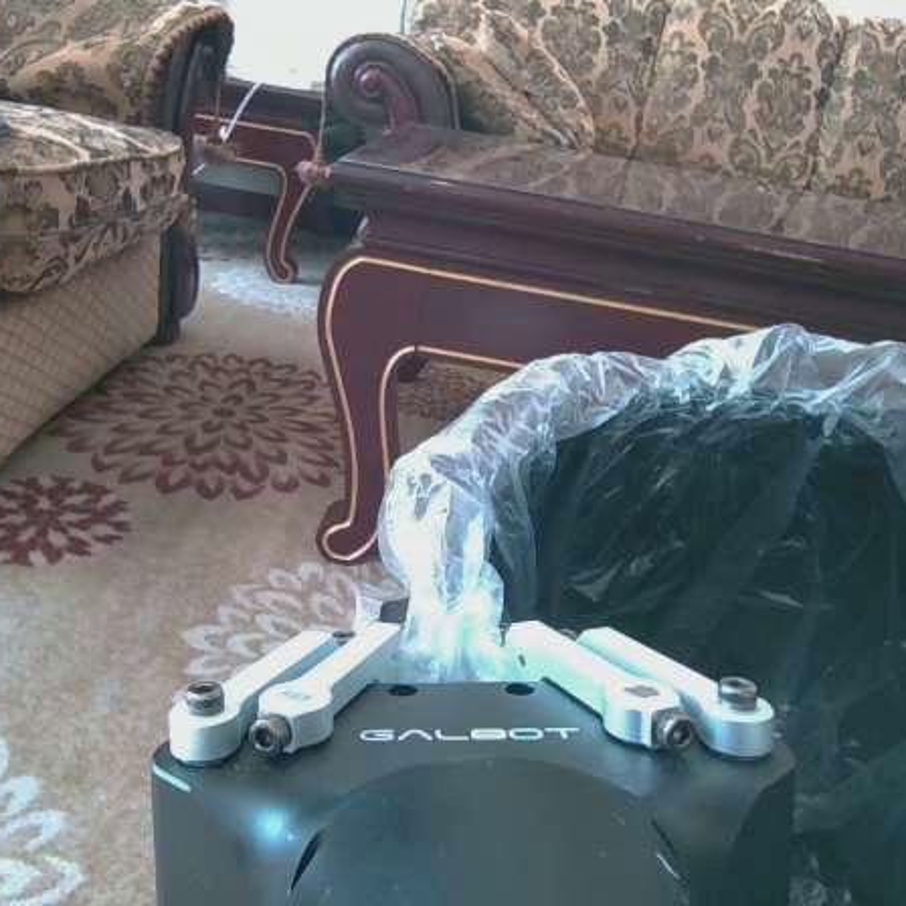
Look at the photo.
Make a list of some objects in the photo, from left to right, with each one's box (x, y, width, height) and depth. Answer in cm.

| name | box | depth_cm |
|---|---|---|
| wooden side table | [196, 79, 126, 204] | 197.0 |
| patterned cushion | [413, 12, 182, 138] | 191.4 |

